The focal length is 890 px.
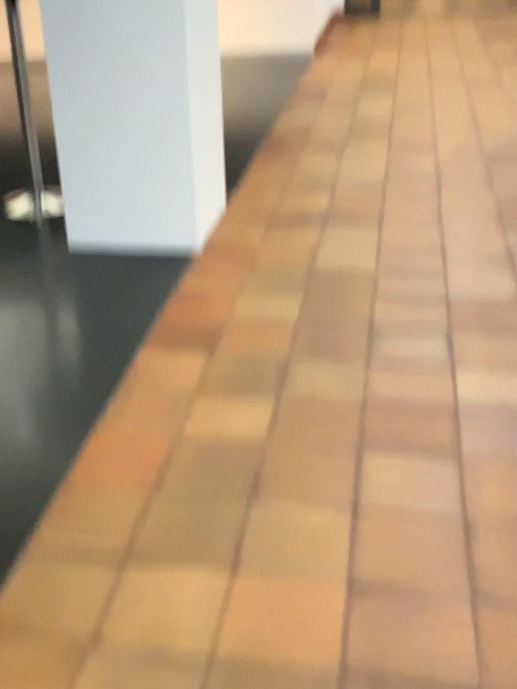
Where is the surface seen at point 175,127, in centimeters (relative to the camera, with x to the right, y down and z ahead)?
(-33, -85, 346)

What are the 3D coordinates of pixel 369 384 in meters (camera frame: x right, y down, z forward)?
(0.34, 0.12, 2.83)

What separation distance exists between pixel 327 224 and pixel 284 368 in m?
1.44

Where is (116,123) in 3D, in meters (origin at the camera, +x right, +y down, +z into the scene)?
(-0.57, -0.88, 3.49)

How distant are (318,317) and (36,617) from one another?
1.68m

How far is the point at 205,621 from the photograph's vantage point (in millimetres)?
1926

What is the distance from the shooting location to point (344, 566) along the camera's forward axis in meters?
2.07

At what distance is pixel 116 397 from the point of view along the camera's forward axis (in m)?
2.83

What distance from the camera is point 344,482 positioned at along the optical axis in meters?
2.37

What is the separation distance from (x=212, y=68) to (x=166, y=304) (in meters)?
1.22

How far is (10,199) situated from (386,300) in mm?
2259

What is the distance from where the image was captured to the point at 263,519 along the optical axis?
2235 millimetres

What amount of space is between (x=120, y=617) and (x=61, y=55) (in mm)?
2314

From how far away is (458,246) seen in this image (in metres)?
3.94

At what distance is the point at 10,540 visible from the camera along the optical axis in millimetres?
2187

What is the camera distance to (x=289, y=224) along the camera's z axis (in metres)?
4.25

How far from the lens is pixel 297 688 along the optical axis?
5.77ft

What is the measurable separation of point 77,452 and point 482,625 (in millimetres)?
1193
